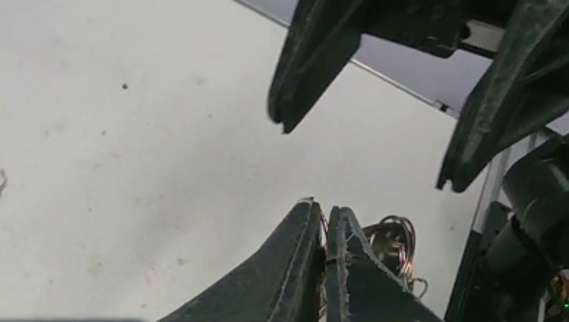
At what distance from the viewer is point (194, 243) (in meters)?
0.505

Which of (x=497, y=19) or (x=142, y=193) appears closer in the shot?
(x=497, y=19)

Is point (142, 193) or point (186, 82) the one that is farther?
point (186, 82)

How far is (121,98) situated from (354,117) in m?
0.249

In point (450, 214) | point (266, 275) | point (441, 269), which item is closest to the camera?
point (266, 275)

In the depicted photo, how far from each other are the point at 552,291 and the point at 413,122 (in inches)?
9.80

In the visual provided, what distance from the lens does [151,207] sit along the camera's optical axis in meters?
0.520

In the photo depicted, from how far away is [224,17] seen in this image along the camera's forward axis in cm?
77.1

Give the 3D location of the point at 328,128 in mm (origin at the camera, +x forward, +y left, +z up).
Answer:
(668, -49, 35)

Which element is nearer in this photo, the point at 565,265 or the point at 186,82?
the point at 565,265

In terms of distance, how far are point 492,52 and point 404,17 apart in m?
0.037

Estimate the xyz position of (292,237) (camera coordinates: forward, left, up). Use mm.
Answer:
(118, -2, -14)

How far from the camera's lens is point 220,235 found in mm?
519

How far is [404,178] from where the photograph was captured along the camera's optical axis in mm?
645

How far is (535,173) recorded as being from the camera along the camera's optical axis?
19.27 inches

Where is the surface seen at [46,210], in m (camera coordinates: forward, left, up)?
(0.490, 0.178, -0.037)

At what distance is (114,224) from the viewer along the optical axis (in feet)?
1.634

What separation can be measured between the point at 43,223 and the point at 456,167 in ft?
1.257

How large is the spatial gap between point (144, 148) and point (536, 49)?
17.29 inches

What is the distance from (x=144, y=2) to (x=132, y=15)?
37 millimetres

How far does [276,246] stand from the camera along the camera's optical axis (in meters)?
0.113

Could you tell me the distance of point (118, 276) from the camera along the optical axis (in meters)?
0.465

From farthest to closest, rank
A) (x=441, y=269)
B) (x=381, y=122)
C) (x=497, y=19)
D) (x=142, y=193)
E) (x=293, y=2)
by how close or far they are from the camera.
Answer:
1. (x=293, y=2)
2. (x=381, y=122)
3. (x=441, y=269)
4. (x=142, y=193)
5. (x=497, y=19)
